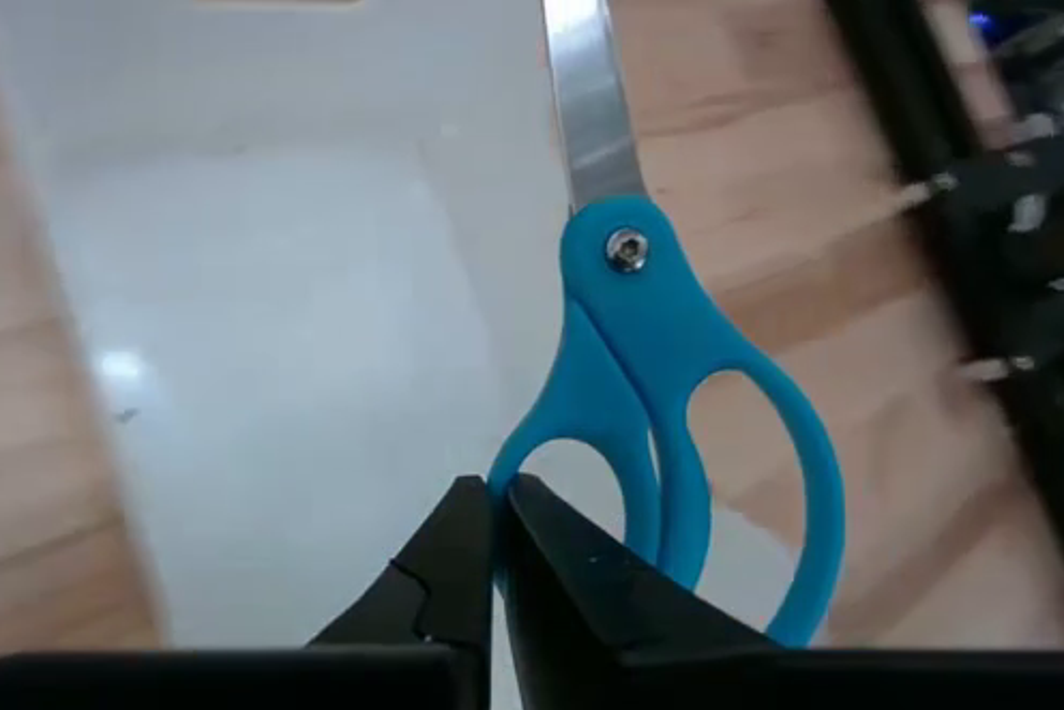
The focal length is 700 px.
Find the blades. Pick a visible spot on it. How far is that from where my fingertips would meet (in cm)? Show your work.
Where the fingertips would meet: pixel (502, 512), depth ~ 11.0 cm
Blades: pixel (590, 106), depth ~ 10.6 cm
Ahead = object depth - fingertip depth = 10.6 - 11.0 = -0.4 cm
Right of the fingertips ~ 1.3 cm
Down from the fingertips ~ -6.3 cm
Distance = sqrt(ahead**2 + right**2 + down**2) = sqrt((-0.4)**2 + 1.3**2 + (-6.3)**2) = 6.4 cm
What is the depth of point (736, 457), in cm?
28.7
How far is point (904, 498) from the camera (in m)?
0.336
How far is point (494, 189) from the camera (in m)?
0.257
